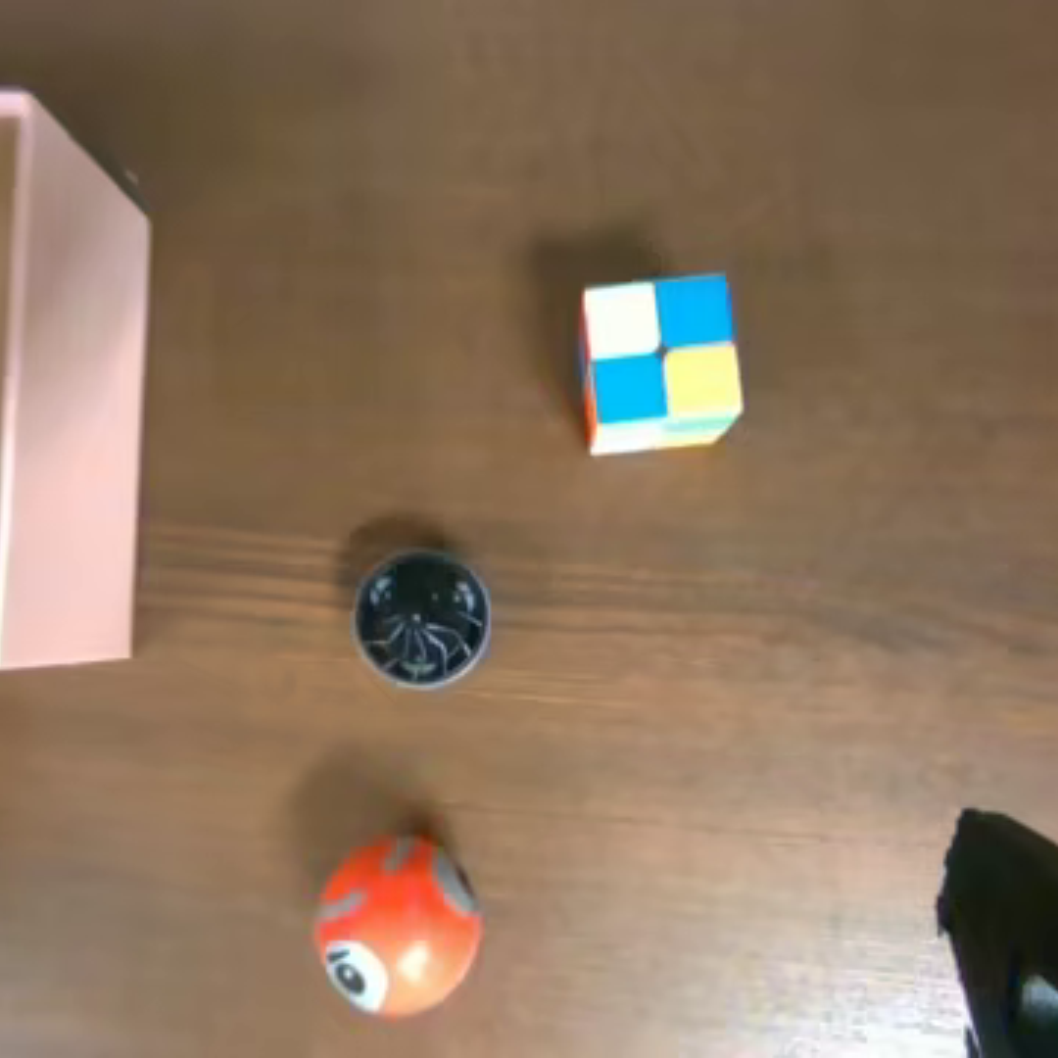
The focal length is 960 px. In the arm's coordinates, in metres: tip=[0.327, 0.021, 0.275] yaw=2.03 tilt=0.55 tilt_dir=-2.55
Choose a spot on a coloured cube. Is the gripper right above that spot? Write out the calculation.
Coloured cube: at (656, 362)
Going straight down, the gripper lands at: (495, 701)
Error right in the picture: about 0.058 m
Error up in the picture: about 0.120 m
Picture right, in the arm's axes = (cos(yaw), sin(yaw)) = (cos(2.03), sin(2.03)) = (-0.443, 0.896)
Picture up, in the arm's axes = (-sin(yaw), cos(yaw)) = (-0.896, -0.443)
Move = error right * picture right + error up * picture up = 0.058 * (-0.443, 0.896) + 0.120 * (-0.896, -0.443) = (-0.133, -0.001) m
Target = tip + move = (0.327, 0.021) + (-0.133, -0.001) = (0.194, 0.020) m
Length of the move = sqrt((-0.133)^2 + (-0.001)^2) = 0.133 m
Lined up (within 0.02 m)? 0.133 >= 0.02, so no
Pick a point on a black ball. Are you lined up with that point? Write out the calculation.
Black ball: at (421, 615)
Going straight down, the gripper lands at: (495, 701)
Error right in the picture: about -0.027 m
Error up in the picture: about 0.032 m
Picture right, in the arm's axes = (cos(yaw), sin(yaw)) = (cos(2.03), sin(2.03)) = (-0.443, 0.896)
Picture up, in the arm's axes = (-sin(yaw), cos(yaw)) = (-0.896, -0.443)
Move = error right * picture right + error up * picture up = -0.027 * (-0.443, 0.896) + 0.032 * (-0.896, -0.443) = (-0.017, -0.038) m
Target = tip + move = (0.327, 0.021) + (-0.017, -0.038) = (0.310, -0.017) m
Length of the move = sqrt((-0.017)^2 + (-0.038)^2) = 0.042 m
Lined up (within 0.02 m)? 0.042 >= 0.02, so no
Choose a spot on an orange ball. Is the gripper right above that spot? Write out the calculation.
Orange ball: at (392, 927)
Going straight down, the gripper lands at: (495, 701)
Error right in the picture: about -0.032 m
Error up in the picture: about -0.072 m
Picture right, in the arm's axes = (cos(yaw), sin(yaw)) = (cos(2.03), sin(2.03)) = (-0.443, 0.896)
Picture up, in the arm's axes = (-sin(yaw), cos(yaw)) = (-0.896, -0.443)
Move = error right * picture right + error up * picture up = -0.032 * (-0.443, 0.896) + (-0.072) * (-0.896, -0.443) = (0.079, 0.003) m
Target = tip + move = (0.327, 0.021) + (0.079, 0.003) = (0.406, 0.024) m
Length of the move = sqrt(0.079^2 + 0.003^2) = 0.079 m
Lined up (within 0.02 m)? 0.079 >= 0.02, so no
